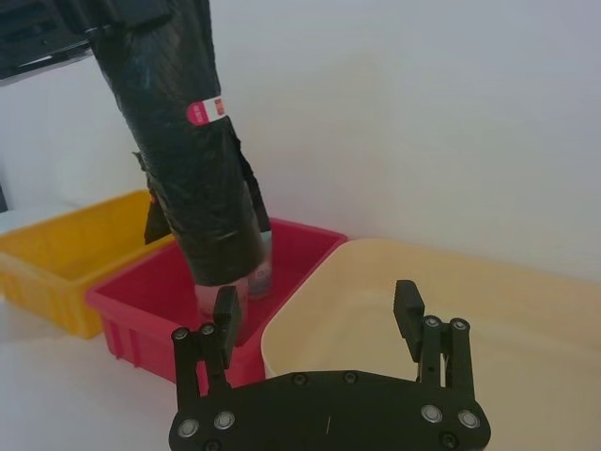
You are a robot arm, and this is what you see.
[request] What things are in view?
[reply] A black two-fingered gripper, yellow, red and cream bins, dark plastic-wrapped cylindrical items, part of a dark device at the top left, and a white wall.
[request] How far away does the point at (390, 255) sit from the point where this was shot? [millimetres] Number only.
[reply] 431
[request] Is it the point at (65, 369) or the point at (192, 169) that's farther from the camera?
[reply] point at (65, 369)
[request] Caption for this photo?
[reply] A robot gripper faces colourful open bins, with a dark plastic-wrapped cylinder above one of them.
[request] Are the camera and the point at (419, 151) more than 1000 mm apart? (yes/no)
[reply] No
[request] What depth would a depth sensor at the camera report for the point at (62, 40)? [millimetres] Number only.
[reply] 138
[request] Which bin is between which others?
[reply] The red bin is between the yellow bin on the left and the cream bin on the right.
